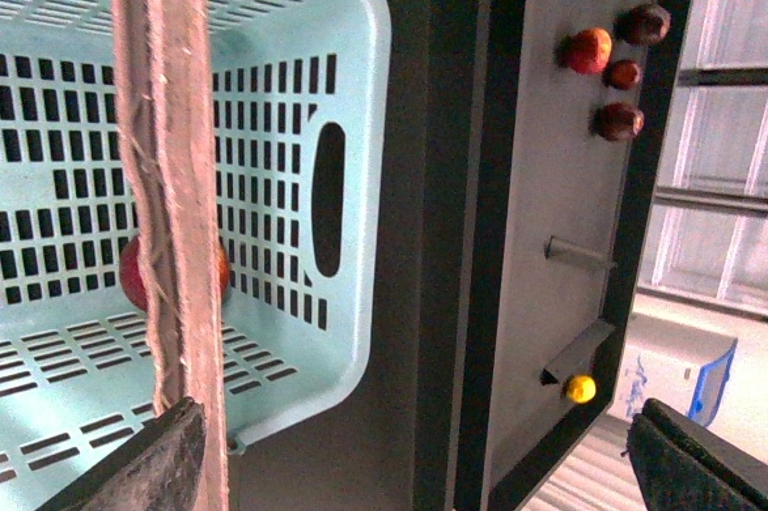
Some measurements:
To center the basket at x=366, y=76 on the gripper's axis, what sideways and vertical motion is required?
9 millimetres to the left / 29 millimetres up
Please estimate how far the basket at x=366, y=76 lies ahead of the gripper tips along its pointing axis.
284 millimetres
